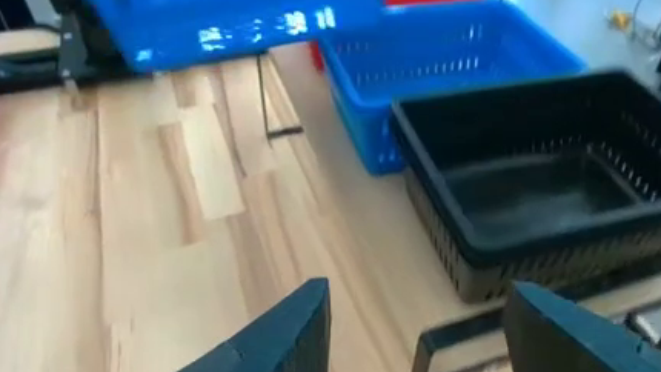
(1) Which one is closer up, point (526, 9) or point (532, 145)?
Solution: Point (532, 145) is nearer the lens.
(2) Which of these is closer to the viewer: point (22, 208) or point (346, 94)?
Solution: That would be point (346, 94).
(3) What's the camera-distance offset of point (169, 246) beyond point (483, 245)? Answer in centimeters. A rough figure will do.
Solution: It's 29 cm farther away.
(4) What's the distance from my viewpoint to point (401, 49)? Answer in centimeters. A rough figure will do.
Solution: The depth is 39 cm.
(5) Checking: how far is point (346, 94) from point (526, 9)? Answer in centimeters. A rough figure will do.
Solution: My estimate is 300 cm.
